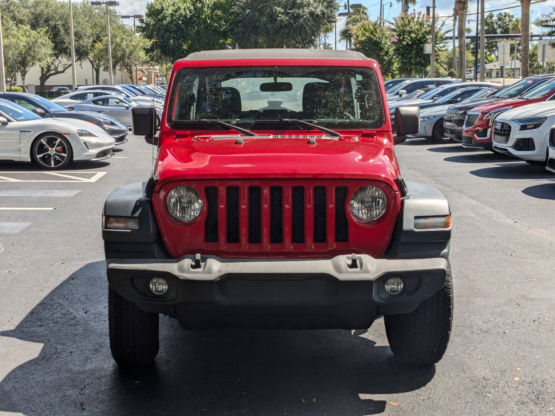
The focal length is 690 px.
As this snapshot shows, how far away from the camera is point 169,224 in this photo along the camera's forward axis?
3.76m

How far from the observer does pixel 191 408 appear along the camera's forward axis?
3.70 m

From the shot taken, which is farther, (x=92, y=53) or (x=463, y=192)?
(x=92, y=53)

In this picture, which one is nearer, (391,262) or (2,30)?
(391,262)

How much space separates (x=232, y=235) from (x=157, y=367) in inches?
42.3

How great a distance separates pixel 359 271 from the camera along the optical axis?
11.4 feet

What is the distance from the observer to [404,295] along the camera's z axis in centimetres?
361

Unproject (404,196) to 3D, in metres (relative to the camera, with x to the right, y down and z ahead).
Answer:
(0.71, -0.07, 3.85)

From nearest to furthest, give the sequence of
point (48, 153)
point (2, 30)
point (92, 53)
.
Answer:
1. point (48, 153)
2. point (2, 30)
3. point (92, 53)

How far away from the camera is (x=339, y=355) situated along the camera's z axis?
4449 millimetres

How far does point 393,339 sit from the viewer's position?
431cm

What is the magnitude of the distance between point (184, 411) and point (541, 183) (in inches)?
371

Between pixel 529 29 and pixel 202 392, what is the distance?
115ft

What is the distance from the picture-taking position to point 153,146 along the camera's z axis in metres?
16.4

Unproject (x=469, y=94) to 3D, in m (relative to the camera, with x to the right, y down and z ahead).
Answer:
(5.90, -3.49, 21.25)

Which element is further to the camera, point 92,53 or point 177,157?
point 92,53

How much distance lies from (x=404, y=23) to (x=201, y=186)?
4160 centimetres

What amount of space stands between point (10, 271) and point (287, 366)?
3.39m

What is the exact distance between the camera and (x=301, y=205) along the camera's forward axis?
374cm

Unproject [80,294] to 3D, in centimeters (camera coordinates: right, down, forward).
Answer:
(-165, 73, 576)

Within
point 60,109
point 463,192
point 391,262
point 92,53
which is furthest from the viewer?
point 92,53

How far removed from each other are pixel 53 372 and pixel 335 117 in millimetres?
2496

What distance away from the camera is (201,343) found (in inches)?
184
